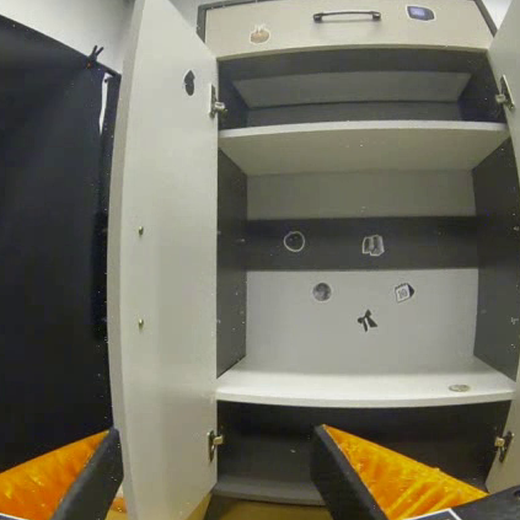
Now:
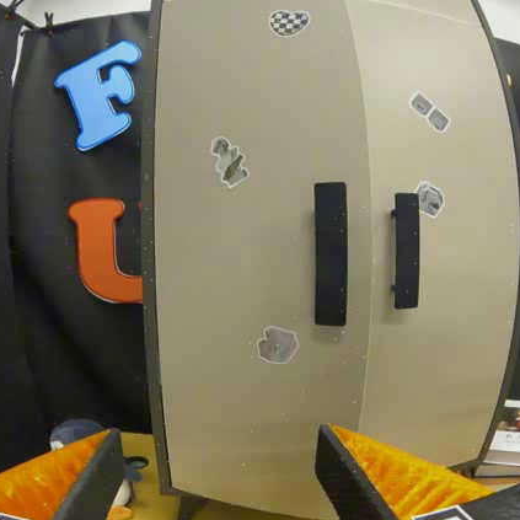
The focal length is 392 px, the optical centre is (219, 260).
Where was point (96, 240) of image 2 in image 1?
hidden
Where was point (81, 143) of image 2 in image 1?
hidden
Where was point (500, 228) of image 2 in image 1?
moved
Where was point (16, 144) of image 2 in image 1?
[107, 182]
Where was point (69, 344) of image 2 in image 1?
hidden
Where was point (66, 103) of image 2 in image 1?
hidden
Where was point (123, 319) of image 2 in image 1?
hidden
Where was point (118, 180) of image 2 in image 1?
hidden
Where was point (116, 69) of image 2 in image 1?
hidden
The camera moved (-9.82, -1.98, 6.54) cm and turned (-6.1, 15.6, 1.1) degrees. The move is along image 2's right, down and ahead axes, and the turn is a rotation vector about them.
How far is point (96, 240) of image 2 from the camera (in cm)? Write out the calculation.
In image 1: hidden, so can't triangulate
Depth by eye ≈ 102.3 cm
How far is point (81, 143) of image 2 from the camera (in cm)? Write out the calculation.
In image 1: hidden, so can't triangulate
Depth by eye ≈ 100.8 cm
